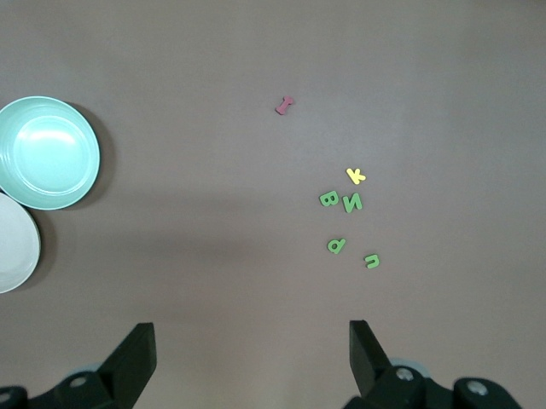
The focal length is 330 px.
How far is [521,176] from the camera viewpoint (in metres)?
0.61

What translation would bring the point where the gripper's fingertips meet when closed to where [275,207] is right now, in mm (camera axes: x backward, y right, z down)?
(-452, 13, -57)

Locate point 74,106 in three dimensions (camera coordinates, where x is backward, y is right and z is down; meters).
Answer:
(-0.593, -0.363, -0.181)

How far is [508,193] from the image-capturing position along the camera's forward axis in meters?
0.61

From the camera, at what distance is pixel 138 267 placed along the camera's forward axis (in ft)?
2.07

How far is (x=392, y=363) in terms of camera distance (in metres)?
0.66

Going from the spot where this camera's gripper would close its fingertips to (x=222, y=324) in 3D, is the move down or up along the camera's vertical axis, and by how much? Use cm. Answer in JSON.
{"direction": "down", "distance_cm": 17.3}

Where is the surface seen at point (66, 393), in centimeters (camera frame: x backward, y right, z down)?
(-9.8, -6.2, 5.6)

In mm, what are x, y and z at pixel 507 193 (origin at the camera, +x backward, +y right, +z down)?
(-612, 435, -22)

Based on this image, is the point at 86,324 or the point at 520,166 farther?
the point at 86,324

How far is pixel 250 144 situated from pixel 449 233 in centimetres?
40.9

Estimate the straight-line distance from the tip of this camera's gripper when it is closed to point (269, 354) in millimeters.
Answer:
546

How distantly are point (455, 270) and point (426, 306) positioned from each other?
0.09m

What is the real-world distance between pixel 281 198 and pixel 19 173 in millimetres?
487

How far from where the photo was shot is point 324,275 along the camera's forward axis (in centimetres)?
63.3

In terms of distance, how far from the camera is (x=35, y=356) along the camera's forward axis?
65.7cm

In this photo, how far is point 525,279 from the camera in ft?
2.08

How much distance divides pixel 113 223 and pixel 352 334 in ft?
1.93

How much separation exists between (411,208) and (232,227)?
33.7 centimetres

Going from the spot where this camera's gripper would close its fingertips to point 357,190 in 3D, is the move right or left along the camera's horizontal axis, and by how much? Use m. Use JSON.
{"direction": "right", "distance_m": 0.164}

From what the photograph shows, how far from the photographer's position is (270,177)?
0.61m

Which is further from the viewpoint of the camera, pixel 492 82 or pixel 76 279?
pixel 76 279

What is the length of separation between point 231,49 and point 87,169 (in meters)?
0.34

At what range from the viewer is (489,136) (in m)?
0.60

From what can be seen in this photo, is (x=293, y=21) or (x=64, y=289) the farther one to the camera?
(x=64, y=289)
